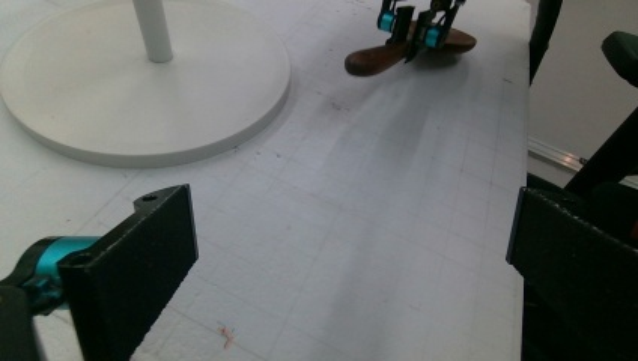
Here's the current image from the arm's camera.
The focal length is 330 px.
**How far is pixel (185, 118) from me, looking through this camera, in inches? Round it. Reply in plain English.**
Along the camera's viewing axis, pixel (185, 118) is 9 in out.

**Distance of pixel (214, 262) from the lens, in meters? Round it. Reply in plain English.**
The range from the camera to pixel (214, 262) is 0.18 m.

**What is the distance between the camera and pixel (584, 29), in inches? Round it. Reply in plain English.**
Measured from the camera, pixel (584, 29) is 39 in away.

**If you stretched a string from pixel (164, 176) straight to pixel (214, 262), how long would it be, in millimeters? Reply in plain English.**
The real-world distance between pixel (164, 176) and pixel (214, 262) is approximately 69 mm.

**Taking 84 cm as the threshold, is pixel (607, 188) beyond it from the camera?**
No

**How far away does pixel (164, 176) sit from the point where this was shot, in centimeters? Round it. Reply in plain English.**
From the viewpoint of this photo, pixel (164, 176) is 21 cm away.

